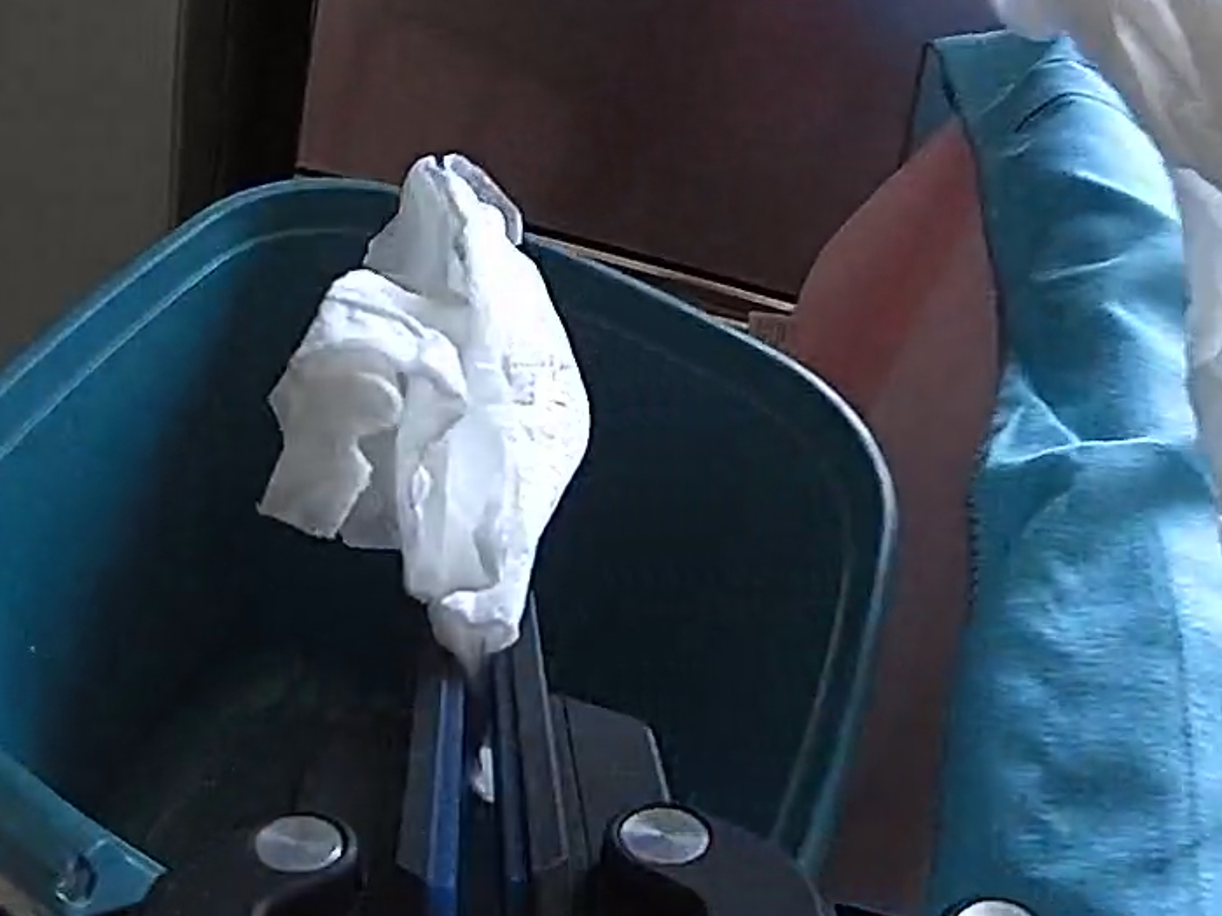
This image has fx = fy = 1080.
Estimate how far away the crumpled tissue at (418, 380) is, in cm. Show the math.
True size ~ 3.5 cm
Edge pixels: (318, 311), (570, 485)
Apparent size = sqrt((570 - 318)**2 + (485 - 311)**2) = 306 px
Distance = focal length * true size / apparent size = 1080 * 3.5 / 306 = 12.4 cm
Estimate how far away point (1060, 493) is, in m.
0.185
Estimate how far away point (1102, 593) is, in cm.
16.6
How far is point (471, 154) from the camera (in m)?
0.663
